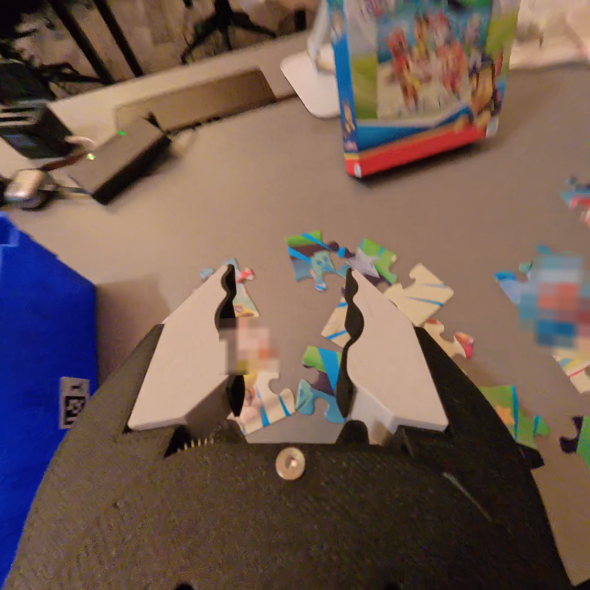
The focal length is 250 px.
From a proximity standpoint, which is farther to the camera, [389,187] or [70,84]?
[70,84]

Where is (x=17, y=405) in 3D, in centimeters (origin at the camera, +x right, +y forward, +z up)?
(-17.9, 15.9, -7.1)

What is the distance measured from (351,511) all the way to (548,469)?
25.7 cm

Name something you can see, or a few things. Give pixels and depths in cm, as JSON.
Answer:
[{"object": "blue bin", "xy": [41, 319], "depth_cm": 19.7}]

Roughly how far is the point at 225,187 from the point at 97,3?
1755mm

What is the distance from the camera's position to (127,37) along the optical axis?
78.07 inches

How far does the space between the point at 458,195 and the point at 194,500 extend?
36.7 cm

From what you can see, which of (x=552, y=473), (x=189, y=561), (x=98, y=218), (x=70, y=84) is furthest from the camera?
(x=70, y=84)

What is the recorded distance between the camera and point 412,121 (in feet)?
0.899

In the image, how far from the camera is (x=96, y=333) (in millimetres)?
260

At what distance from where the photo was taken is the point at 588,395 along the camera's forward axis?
20.9cm

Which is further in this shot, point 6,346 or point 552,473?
point 552,473

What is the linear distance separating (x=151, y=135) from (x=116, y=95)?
0.194 m

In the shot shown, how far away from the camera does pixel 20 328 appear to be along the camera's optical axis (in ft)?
0.579

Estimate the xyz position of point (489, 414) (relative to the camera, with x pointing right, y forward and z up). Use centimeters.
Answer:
(5.0, 6.4, -3.1)

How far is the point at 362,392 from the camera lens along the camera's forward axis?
0.069 metres

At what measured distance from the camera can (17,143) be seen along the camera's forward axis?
1.155 ft

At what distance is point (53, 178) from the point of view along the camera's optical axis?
341 mm
